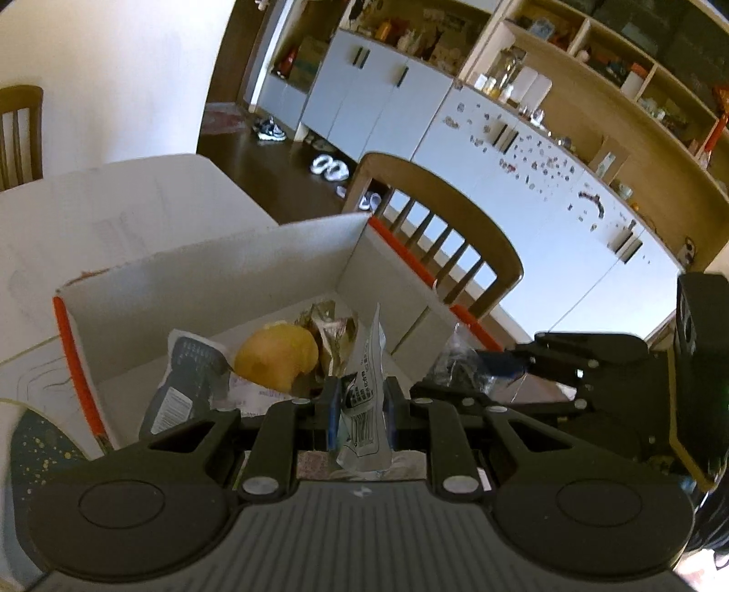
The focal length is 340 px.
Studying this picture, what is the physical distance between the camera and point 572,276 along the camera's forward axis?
1.497 m

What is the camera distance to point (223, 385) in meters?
0.219

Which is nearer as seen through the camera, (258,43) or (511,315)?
(511,315)

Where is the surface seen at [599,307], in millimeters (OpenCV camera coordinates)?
(1217, 21, 1444)

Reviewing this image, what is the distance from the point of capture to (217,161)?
1.882 m

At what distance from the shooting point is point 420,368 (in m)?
0.332

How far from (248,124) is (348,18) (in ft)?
3.793

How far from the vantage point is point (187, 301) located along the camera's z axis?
23.0 cm

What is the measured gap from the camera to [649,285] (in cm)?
122.4

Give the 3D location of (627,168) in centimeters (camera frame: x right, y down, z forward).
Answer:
(141.4, -71.7, 130.3)

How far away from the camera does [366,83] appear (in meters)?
1.841

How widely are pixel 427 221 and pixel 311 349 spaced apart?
1.970ft

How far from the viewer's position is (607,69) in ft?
3.515

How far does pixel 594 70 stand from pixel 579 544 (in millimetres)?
1975

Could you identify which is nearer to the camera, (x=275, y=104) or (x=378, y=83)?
(x=378, y=83)

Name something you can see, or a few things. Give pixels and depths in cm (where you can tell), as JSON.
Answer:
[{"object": "crumpled foil wrapper", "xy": [331, 328], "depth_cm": 28.9}, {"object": "wooden chair", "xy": [453, 199], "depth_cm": 71.0}, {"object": "dark patterned mat", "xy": [41, 451]}, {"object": "dark packet", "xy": [187, 383], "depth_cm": 19.3}, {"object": "yellow bun", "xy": [276, 358], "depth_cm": 22.0}]

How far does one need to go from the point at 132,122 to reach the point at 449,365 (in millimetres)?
1198

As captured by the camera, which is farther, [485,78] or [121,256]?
[485,78]
